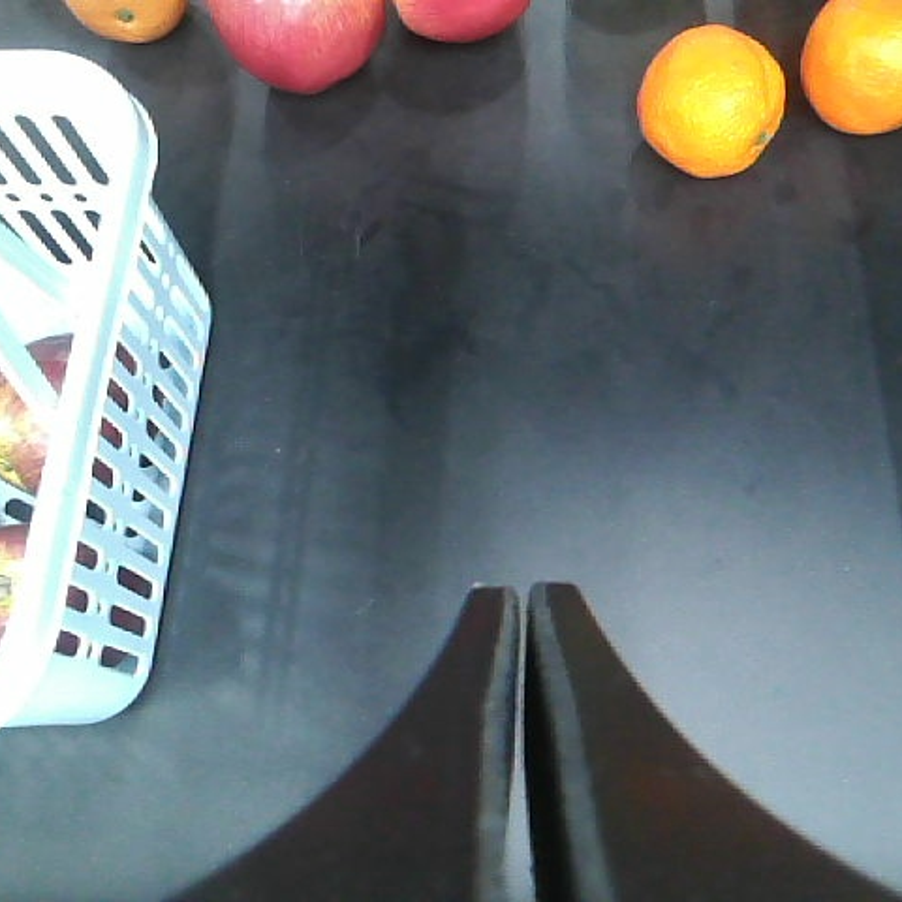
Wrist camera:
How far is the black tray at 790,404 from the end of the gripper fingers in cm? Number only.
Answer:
37
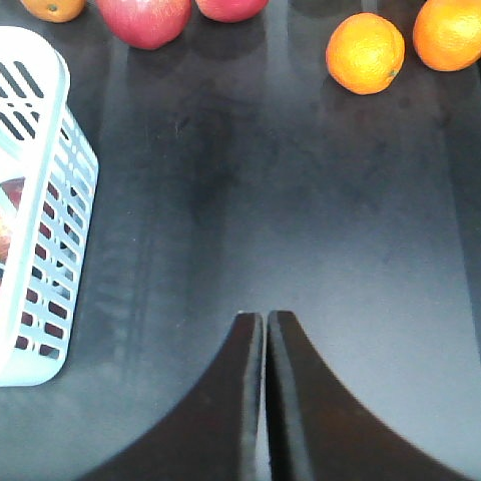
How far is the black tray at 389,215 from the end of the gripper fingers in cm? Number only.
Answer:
36
